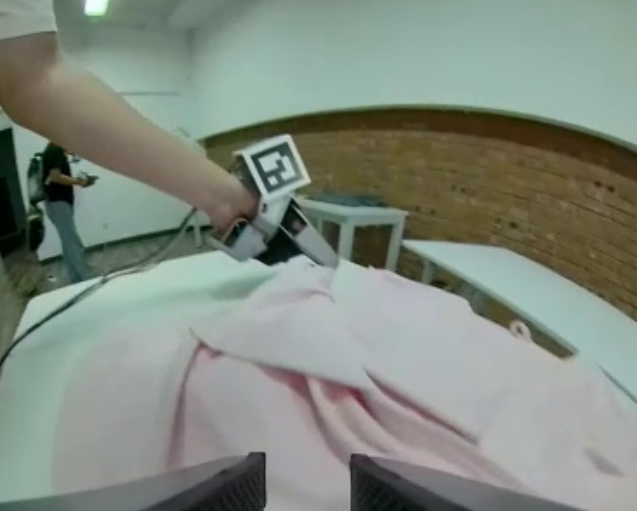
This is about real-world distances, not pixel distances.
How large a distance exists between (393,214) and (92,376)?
5.401 feet

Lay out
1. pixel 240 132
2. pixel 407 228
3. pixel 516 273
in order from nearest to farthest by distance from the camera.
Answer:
pixel 516 273 < pixel 407 228 < pixel 240 132

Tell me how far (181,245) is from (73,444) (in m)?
3.50

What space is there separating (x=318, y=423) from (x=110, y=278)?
1.585 feet

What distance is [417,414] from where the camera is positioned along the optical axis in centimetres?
18.2

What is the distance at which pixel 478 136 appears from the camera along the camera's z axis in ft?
4.69

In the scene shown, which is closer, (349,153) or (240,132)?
(349,153)

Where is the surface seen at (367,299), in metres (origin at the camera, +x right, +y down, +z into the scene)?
(0.071, 0.062, 0.374)

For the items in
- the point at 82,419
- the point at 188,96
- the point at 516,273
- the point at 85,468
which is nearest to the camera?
the point at 85,468

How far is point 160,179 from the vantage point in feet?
0.95

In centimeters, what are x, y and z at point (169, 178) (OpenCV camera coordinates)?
(-17.2, -9.8, 29.2)

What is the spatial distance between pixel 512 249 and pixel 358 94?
1.41 meters

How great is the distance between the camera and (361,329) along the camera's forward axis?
0.29m

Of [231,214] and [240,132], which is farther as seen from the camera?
[240,132]

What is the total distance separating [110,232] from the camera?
320.9 cm

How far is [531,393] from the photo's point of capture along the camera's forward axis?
208 mm

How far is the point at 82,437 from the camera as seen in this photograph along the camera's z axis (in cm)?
12.5

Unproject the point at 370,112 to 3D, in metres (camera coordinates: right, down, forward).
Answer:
(0.373, -1.050, 1.899)

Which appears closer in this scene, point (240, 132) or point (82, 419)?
point (82, 419)

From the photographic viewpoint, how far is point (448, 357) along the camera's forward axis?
261 millimetres

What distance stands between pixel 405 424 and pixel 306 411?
80 millimetres

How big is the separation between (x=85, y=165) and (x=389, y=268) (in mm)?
3875

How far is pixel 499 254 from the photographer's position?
0.95m
